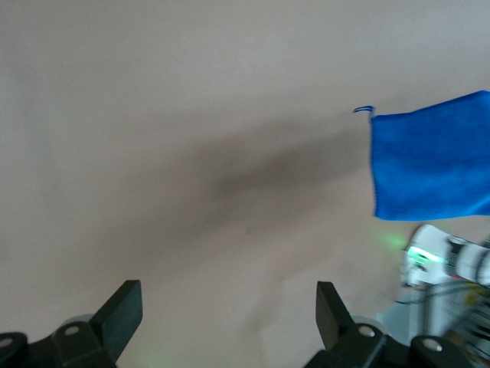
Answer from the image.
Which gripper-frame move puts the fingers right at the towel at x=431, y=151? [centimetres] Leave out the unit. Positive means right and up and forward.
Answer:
+25.5, +9.0, +23.7
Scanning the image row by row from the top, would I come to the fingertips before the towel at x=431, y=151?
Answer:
no
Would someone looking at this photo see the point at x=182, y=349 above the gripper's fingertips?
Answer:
no
